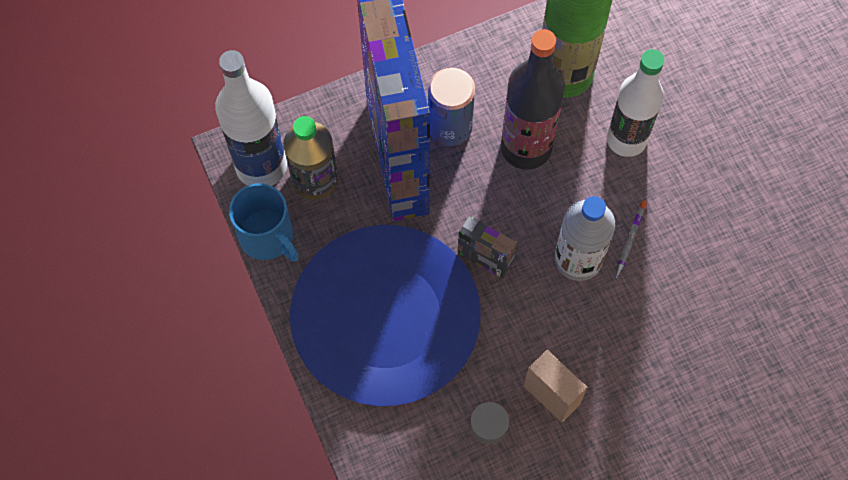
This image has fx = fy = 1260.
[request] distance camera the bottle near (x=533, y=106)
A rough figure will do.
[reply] about 1.7 metres
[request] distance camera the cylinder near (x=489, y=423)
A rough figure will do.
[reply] about 1.7 metres
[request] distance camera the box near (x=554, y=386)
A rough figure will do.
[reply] about 1.6 metres
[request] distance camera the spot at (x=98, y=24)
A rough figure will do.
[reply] about 2.7 metres
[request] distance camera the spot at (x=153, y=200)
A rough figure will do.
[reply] about 2.5 metres
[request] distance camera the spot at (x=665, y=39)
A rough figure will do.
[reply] about 1.9 metres
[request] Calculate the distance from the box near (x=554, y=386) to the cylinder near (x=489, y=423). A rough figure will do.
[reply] about 0.1 metres
